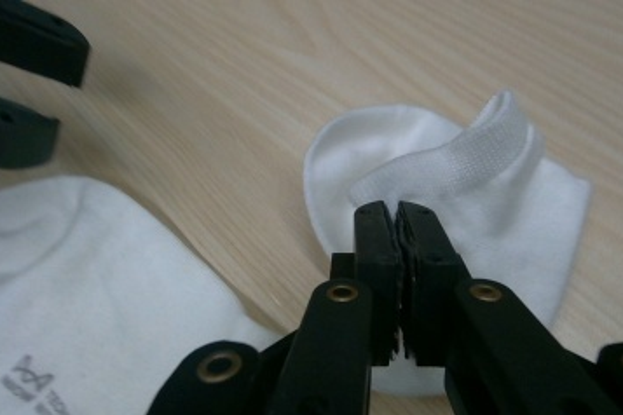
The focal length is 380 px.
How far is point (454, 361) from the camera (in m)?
0.07
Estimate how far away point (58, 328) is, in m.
0.13
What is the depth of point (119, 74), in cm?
18.0
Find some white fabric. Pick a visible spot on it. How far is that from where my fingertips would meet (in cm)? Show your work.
Where the fingertips would meet: at (387, 231), depth ≈ 11.2 cm
White fabric: at (531, 217), depth ≈ 13.0 cm
Forward = object depth - fingertip depth = 13.0 - 11.2 = 1.8 cm
Right of the fingertips ≈ 5.1 cm
Down from the fingertips ≈ -0.4 cm
Distance = √(forward² + right² + down²) = √(1.8² + 5.1² + (-0.4)²) = 5.4 cm
